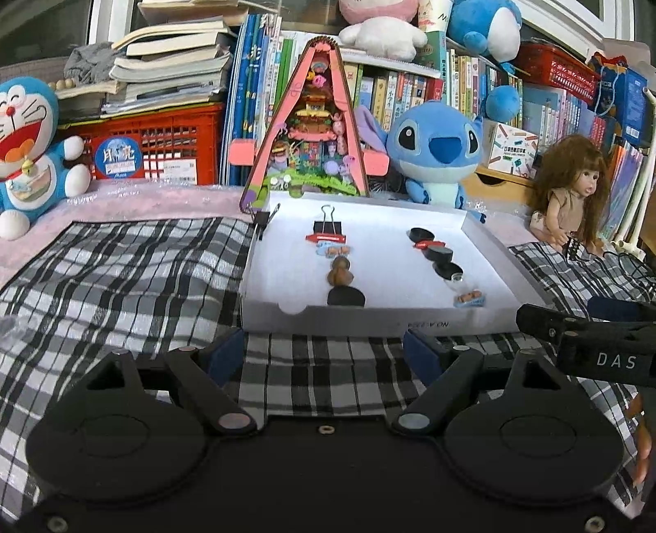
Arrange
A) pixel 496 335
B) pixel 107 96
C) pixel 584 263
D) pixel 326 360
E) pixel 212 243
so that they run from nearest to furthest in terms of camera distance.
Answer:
pixel 326 360 → pixel 496 335 → pixel 212 243 → pixel 107 96 → pixel 584 263

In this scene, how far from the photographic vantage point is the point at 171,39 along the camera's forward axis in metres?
0.319

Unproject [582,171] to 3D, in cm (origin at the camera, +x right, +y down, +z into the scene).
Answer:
(47.1, -16.0, 39.6)

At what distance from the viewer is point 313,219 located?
392 mm

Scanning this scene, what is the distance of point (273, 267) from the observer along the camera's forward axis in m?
0.296

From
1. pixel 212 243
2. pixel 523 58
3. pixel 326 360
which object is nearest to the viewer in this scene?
pixel 326 360

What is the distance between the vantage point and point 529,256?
1.214ft

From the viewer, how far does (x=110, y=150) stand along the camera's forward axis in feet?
1.342

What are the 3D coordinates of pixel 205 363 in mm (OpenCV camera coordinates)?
(-42, 36, 95)

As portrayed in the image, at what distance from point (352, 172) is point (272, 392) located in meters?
0.299

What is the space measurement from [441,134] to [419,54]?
0.269 m

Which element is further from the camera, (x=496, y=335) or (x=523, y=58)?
(x=523, y=58)

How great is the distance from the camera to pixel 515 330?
0.825ft

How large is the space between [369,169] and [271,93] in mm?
196

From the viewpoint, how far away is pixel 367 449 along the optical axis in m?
0.051

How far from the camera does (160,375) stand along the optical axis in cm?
8.0

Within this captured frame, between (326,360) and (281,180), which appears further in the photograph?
(281,180)

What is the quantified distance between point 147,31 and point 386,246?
470 millimetres

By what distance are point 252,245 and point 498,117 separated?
511 millimetres

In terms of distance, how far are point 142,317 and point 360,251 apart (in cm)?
23.4

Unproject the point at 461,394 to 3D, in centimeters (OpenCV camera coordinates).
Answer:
(3.6, 3.6, 6.9)

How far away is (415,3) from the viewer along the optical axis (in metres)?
0.419
